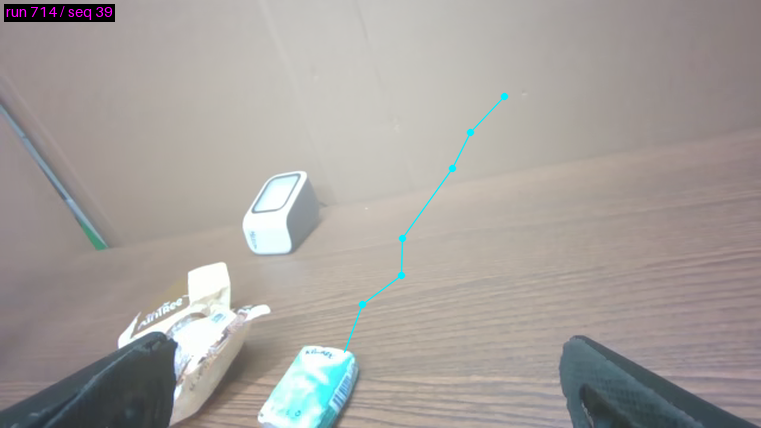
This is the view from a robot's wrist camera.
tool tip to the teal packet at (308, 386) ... 23.8 cm
